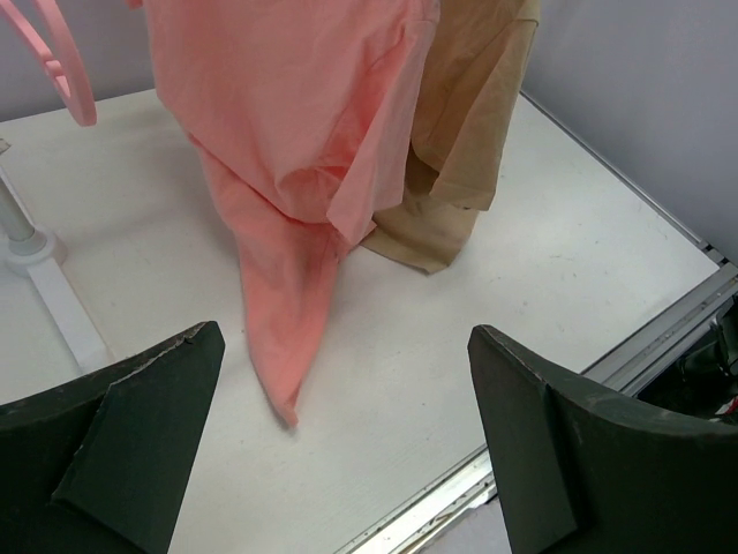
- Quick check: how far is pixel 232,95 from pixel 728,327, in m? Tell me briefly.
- Straight-line distance, pixel 232,95 to pixel 728,327: 0.587 meters.
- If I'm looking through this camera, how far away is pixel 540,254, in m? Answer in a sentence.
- Looking through the camera, pixel 540,254 is about 0.647 meters away.
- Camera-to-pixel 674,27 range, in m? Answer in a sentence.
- The scene depth at pixel 674,27 is 0.674 meters.
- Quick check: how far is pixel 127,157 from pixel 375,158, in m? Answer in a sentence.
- A straight line from pixel 127,157 to pixel 375,158 would be 0.437 meters long.
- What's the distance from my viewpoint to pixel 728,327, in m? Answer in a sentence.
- From the viewpoint of this photo, pixel 728,327 is 0.490 meters away.
